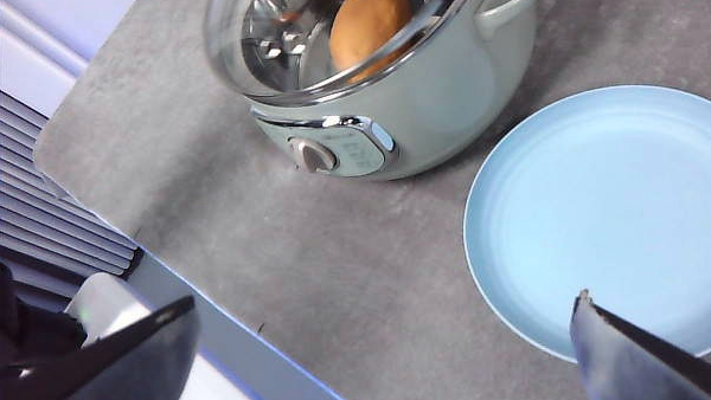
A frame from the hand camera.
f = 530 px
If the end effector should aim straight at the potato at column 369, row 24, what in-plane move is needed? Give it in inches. left 0.5 inches and up 2.2 inches
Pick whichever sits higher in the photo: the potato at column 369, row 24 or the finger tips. the potato at column 369, row 24
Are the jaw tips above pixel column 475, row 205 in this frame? no
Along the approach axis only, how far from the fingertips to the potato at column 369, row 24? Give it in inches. ~12.8 inches
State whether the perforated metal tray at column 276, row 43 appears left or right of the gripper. left
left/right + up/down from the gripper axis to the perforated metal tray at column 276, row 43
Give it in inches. left 3.8 inches and up 1.5 inches
